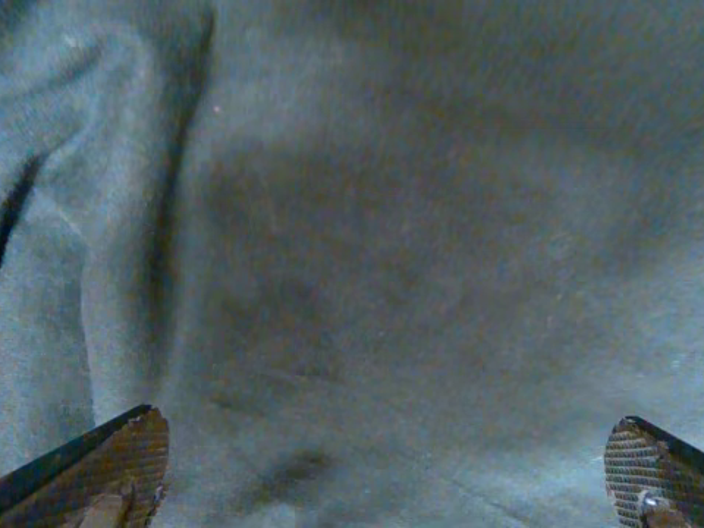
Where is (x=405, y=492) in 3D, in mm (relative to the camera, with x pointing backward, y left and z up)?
(-166, -19, -80)

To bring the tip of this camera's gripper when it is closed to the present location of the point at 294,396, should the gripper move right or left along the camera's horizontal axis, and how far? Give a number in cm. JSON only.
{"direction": "left", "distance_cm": 2.6}

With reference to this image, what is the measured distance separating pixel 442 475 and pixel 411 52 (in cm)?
13.2

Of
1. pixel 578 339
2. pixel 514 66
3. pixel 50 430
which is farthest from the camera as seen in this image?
pixel 50 430

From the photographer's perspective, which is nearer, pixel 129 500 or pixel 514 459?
pixel 129 500

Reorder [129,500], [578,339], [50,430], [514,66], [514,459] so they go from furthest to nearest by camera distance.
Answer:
[50,430]
[514,459]
[578,339]
[514,66]
[129,500]

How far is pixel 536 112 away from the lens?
0.11 meters

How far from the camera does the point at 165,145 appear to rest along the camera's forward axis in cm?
13.6

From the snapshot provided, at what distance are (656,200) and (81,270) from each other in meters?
0.17

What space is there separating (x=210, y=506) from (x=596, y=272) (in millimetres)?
167

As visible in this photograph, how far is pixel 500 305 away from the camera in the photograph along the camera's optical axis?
0.13 meters

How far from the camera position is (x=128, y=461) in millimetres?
85

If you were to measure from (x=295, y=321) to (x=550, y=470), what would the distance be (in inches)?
3.74

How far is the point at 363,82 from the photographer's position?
11.8cm

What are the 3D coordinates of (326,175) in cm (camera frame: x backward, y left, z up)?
(-12.9, 0.7, 2.4)

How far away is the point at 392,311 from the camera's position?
0.14 meters

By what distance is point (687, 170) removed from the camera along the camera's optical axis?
10.8cm

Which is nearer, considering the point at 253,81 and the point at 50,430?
the point at 253,81

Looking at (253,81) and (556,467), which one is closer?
(253,81)

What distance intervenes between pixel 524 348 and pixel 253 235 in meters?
0.09

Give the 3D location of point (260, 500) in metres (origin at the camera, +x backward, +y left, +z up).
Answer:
(-0.184, 0.035, -0.090)

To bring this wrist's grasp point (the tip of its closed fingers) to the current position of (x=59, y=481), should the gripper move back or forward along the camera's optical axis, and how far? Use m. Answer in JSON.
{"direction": "back", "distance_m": 0.026}

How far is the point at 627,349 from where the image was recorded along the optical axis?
12.8 cm

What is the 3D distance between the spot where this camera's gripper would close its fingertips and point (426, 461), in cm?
7.4

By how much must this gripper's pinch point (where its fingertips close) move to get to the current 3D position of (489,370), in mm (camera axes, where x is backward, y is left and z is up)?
(-45, -34, 2)

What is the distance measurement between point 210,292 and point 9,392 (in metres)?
0.10

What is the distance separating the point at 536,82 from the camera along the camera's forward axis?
0.11m
